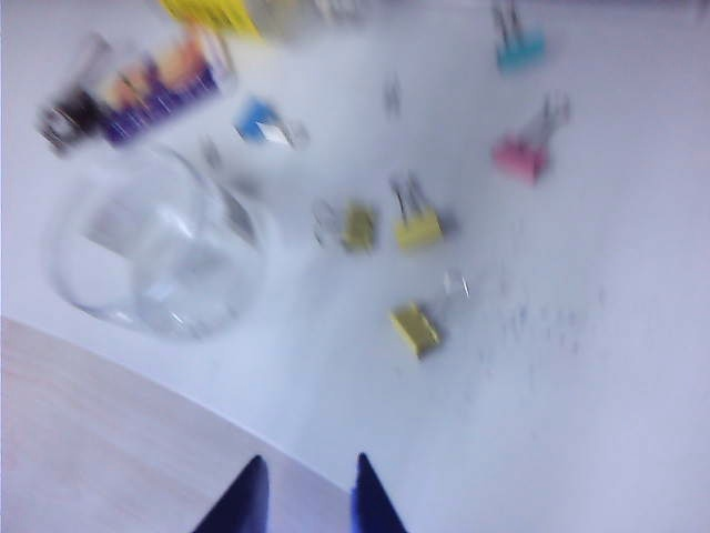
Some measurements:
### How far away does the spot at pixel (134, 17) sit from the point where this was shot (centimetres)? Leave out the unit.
44.4

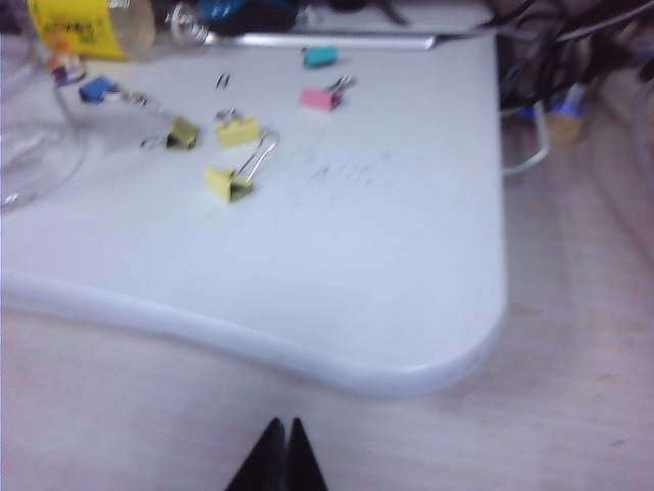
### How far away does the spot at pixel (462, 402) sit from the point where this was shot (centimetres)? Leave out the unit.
22.1

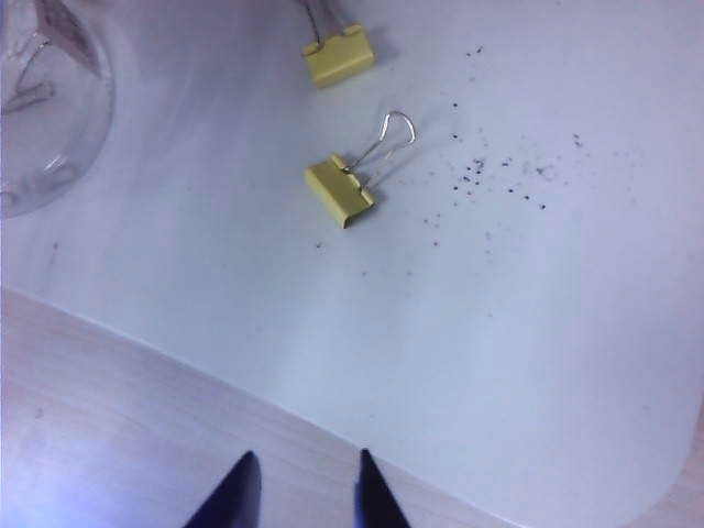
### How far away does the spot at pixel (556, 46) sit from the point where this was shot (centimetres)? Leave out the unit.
19.7

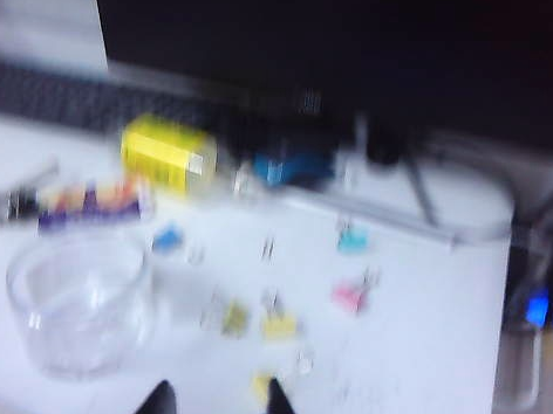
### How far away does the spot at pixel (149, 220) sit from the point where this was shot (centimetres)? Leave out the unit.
54.4

